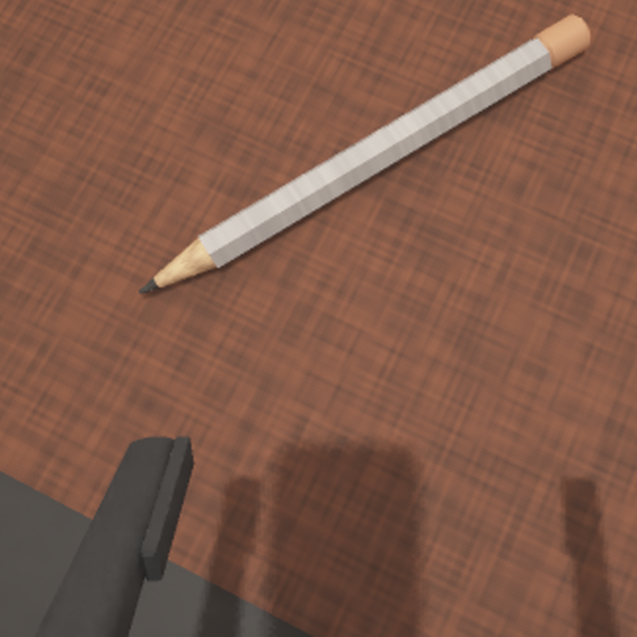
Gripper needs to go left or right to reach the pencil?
Left
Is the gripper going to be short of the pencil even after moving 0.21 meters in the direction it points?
No
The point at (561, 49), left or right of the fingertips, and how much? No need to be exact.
0.03 meters to the right
